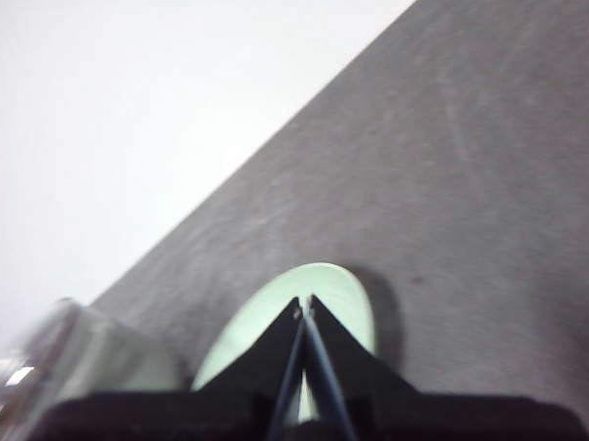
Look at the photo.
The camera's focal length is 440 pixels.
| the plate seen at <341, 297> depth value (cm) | 33.7 |
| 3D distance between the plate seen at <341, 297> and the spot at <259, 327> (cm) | 10.0 |
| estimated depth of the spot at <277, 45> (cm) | 72.4 |
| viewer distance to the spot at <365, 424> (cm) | 6.2 |
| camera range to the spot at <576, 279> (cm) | 22.1 |
